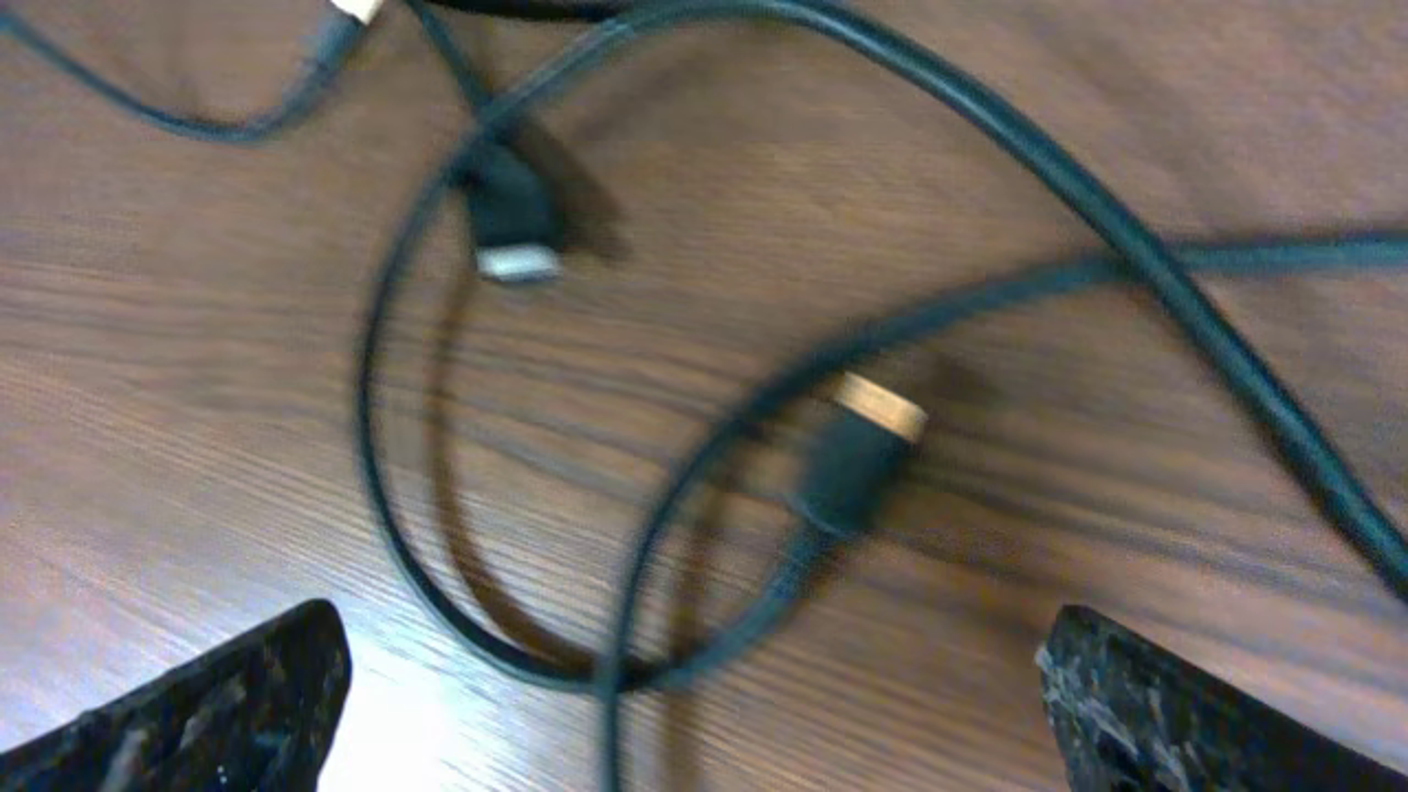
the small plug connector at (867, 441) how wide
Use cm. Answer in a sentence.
It measures about 1.5 cm.
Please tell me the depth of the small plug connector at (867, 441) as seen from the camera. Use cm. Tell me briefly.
Around 12.5 cm.
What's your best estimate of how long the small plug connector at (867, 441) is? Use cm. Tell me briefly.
Approximately 2.7 cm.
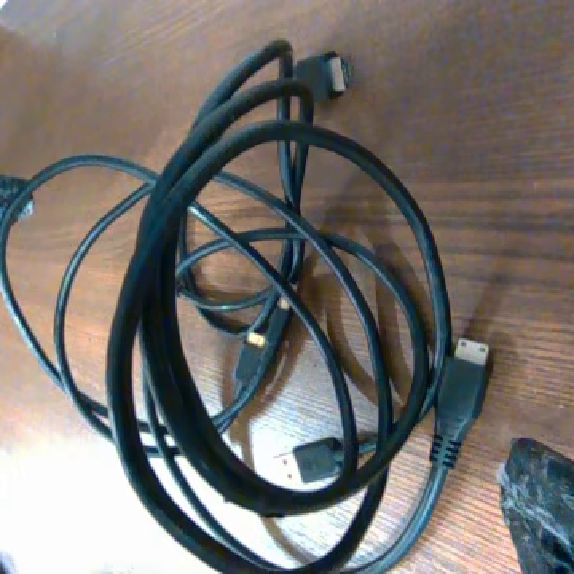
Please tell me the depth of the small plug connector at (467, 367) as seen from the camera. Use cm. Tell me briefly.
Around 17.8 cm.
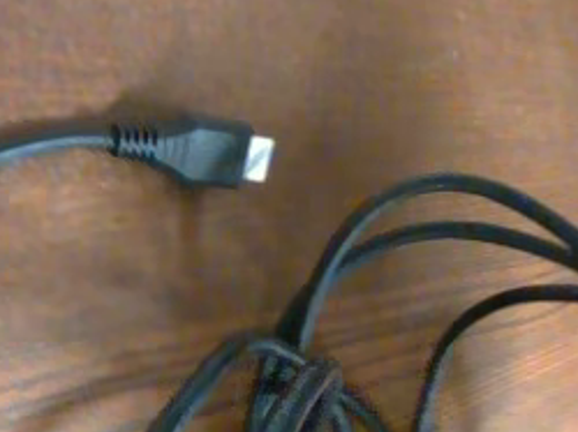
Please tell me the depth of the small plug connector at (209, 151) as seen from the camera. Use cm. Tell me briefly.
Around 23.0 cm.
